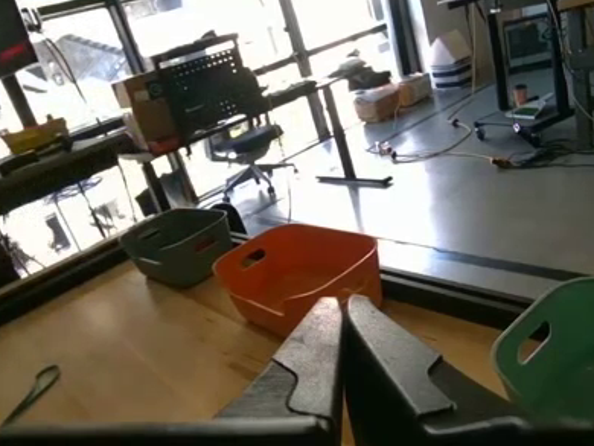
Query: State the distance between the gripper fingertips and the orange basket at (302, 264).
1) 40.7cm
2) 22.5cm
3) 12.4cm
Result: 1
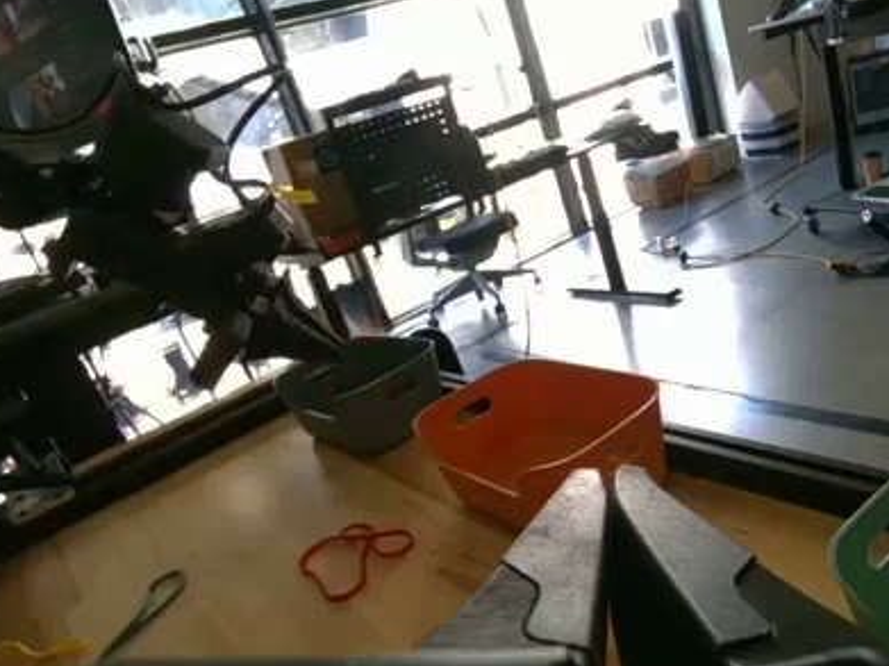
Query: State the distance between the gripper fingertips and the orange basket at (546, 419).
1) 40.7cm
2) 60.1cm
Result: 1
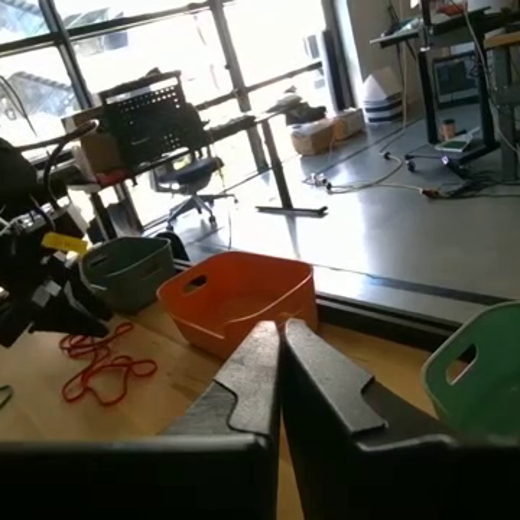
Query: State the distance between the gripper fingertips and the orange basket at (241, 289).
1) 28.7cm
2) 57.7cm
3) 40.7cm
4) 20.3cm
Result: 3
